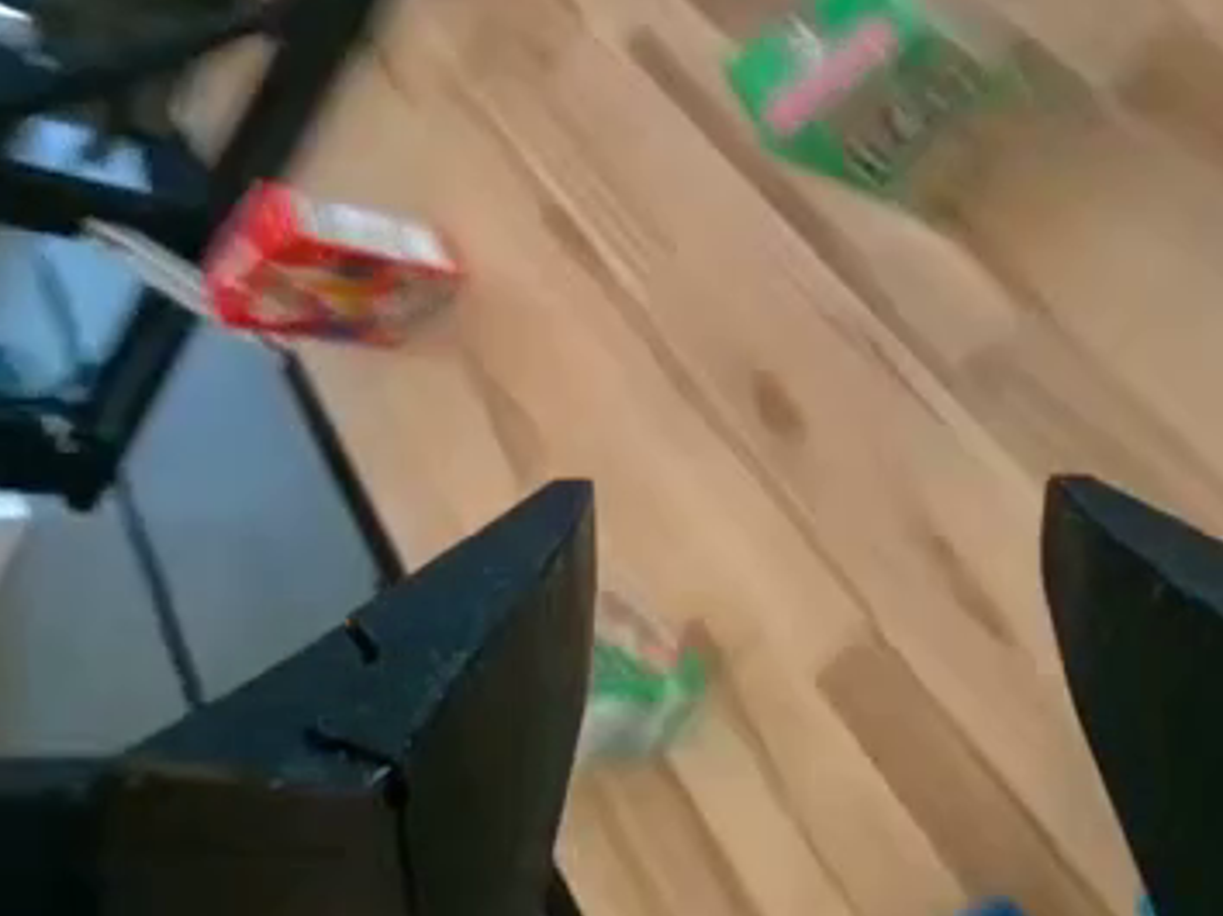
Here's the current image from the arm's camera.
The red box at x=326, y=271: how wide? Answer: The width of the red box at x=326, y=271 is 75 mm.
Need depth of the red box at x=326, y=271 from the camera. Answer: From the lens, the red box at x=326, y=271 is about 616 mm away.
